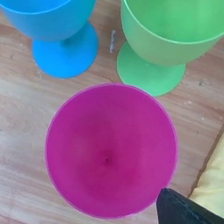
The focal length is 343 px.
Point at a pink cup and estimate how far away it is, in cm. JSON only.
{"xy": [111, 151], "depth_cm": 31.0}
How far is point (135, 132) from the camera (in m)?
0.262
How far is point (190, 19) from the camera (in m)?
0.292
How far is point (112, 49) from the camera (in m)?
0.383
